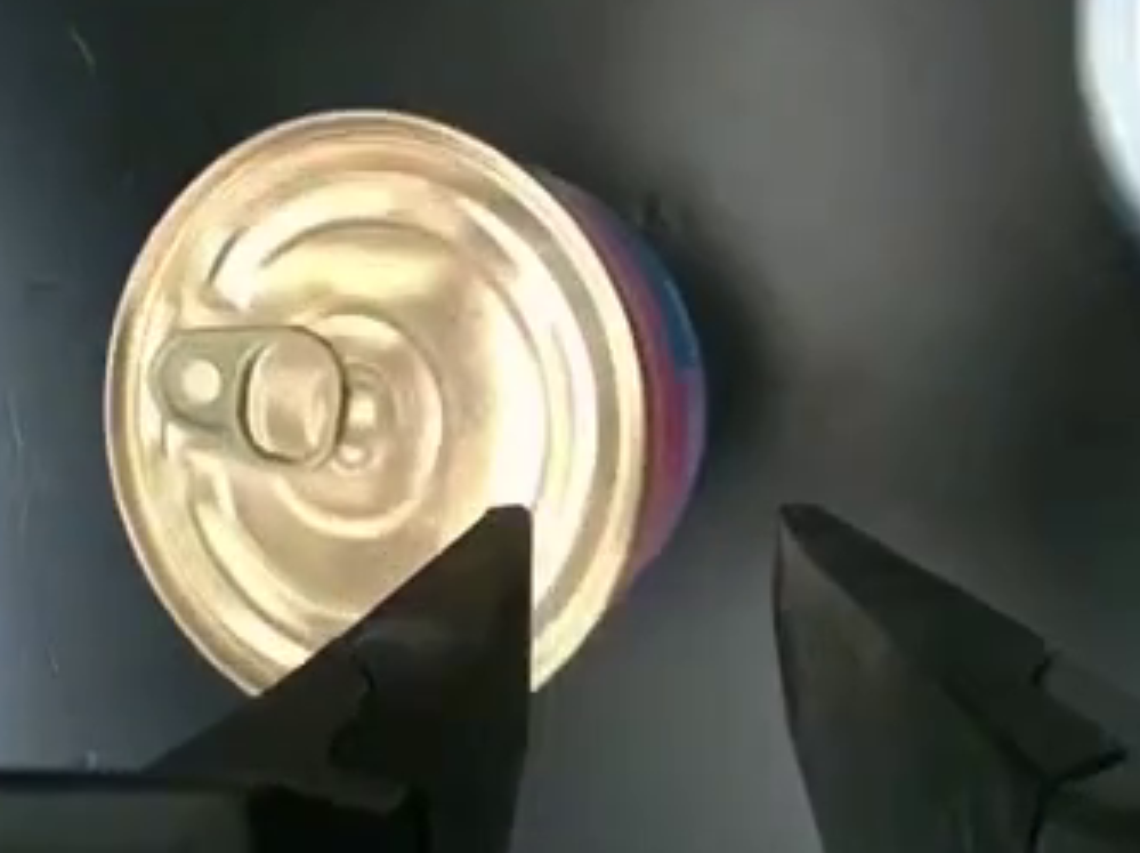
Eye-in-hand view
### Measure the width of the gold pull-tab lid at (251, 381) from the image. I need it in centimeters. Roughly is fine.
I'd put it at 2 centimeters.

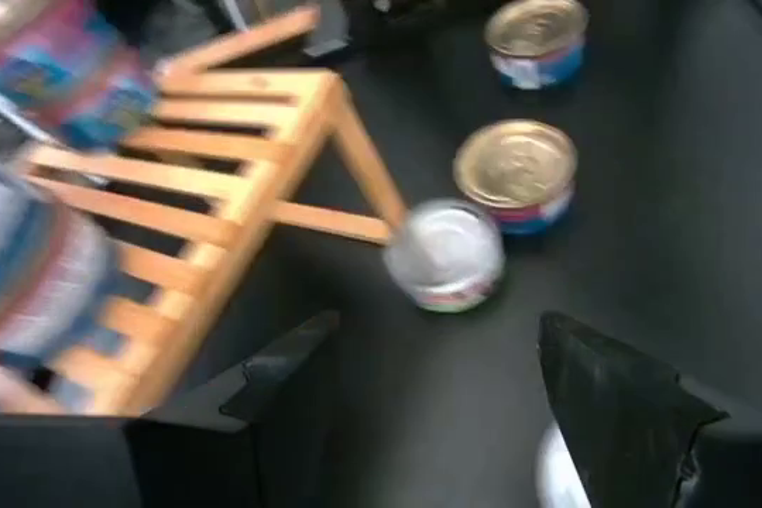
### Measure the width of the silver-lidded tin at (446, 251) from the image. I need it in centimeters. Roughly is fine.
I'd put it at 9 centimeters.

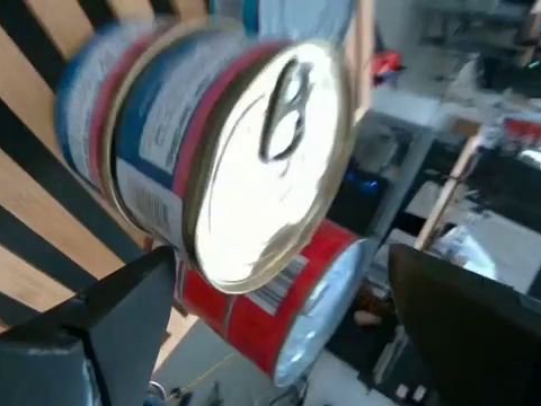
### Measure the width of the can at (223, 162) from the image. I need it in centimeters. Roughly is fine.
I'd put it at 7 centimeters.

